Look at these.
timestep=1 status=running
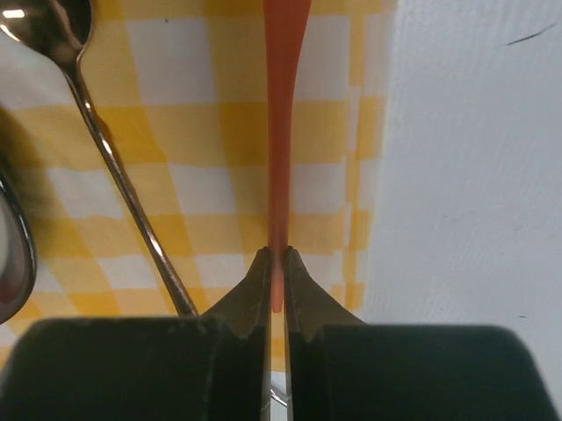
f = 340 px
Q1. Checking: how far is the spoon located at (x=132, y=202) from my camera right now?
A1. 15 cm

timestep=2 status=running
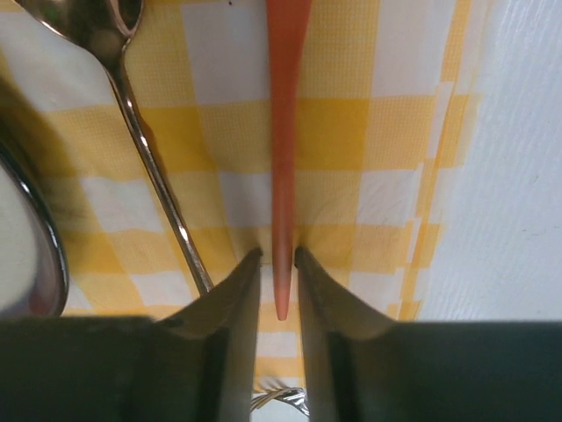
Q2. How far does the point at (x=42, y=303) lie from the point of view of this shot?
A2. 15 cm

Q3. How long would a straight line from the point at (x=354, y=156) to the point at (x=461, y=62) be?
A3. 4 cm

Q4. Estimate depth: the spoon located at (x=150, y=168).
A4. 12 cm

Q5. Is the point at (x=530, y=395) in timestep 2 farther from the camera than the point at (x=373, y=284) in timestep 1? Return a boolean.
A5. false

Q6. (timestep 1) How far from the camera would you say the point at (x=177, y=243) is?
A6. 16 cm

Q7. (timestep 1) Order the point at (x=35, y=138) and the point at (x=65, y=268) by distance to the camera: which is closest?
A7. the point at (x=35, y=138)

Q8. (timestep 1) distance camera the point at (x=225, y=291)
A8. 19 cm

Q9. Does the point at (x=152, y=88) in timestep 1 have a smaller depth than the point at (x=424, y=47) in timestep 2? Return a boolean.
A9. false

